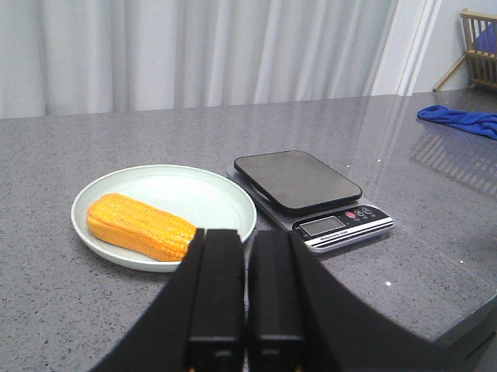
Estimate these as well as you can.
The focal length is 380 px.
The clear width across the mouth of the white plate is 0.191 meters.
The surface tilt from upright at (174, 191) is 78 degrees.
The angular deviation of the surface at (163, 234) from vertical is 61 degrees.
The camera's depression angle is 29 degrees.
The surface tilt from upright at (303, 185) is 87 degrees.
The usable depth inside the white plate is 0.025 meters.
